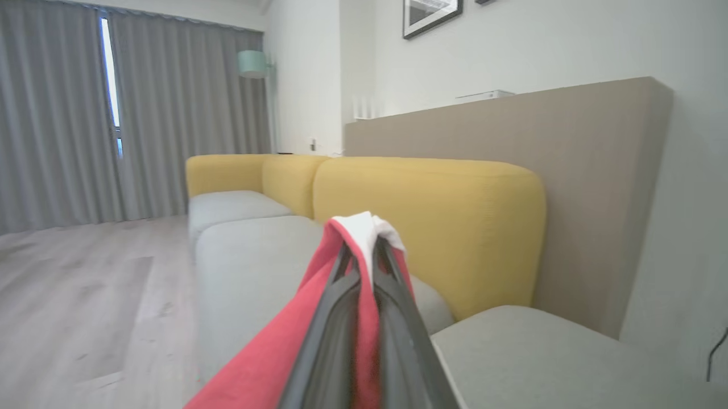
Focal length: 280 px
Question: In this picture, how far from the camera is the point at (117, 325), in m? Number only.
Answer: 1.105

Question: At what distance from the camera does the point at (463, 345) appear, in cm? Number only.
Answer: 49.8

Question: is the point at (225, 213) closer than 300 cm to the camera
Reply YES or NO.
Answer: YES

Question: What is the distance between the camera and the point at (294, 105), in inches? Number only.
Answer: 100.1

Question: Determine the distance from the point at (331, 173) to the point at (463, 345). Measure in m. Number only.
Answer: 1.074

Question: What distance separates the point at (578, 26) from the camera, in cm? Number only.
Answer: 92.4

